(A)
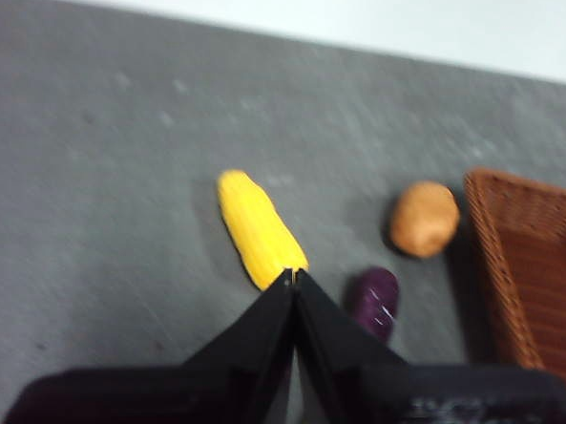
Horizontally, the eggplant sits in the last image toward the right.
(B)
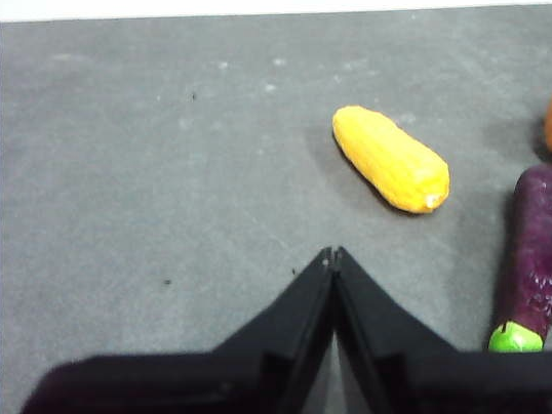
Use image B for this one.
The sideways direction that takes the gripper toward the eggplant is right.
